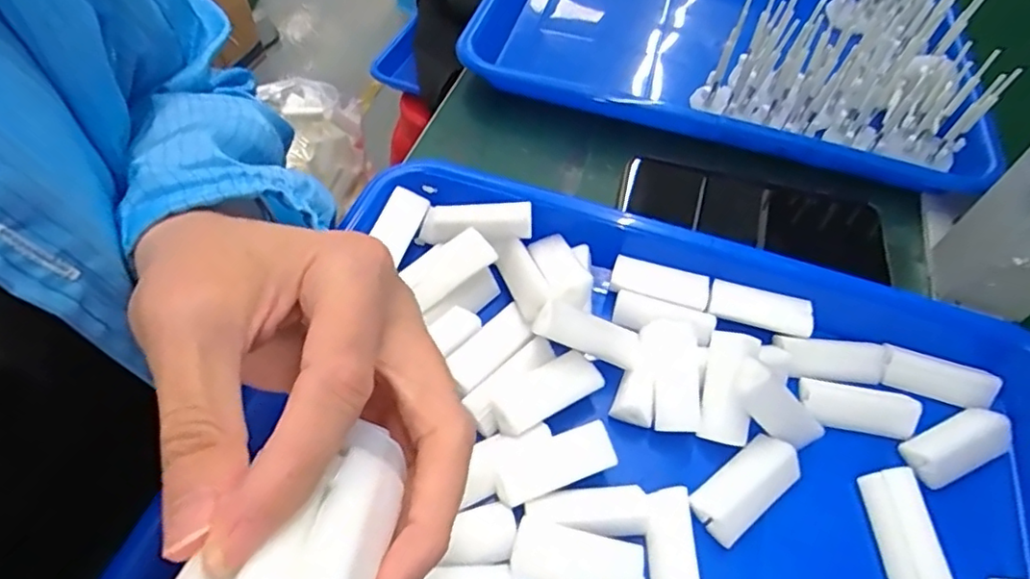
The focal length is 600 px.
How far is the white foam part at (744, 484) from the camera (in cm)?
23.7
